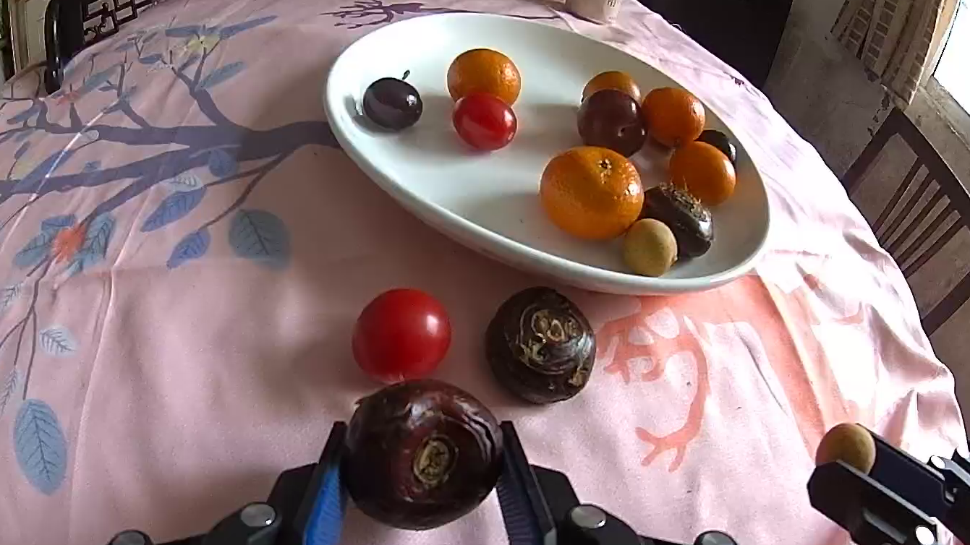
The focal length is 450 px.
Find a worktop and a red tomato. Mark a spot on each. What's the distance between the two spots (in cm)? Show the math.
Worktop: at (132, 403), depth ≈ 13.4 cm
Red tomato: at (401, 335), depth ≈ 13.3 cm
Offset in the image plane ≈ 10.2 cm
Depth offset = 13.4 − 13.3 = 0.1 cm
Straight-line distance = √(offset in the image plane² + depth offset²) = √(10.2² + 0.1²) = 10.2 cm
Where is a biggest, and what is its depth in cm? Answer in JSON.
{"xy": [592, 192], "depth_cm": 16.2}
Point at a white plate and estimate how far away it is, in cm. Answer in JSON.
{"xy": [422, 172], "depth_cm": 19.9}
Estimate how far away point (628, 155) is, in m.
0.21
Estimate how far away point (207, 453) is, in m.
0.13
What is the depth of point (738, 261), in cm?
15.7
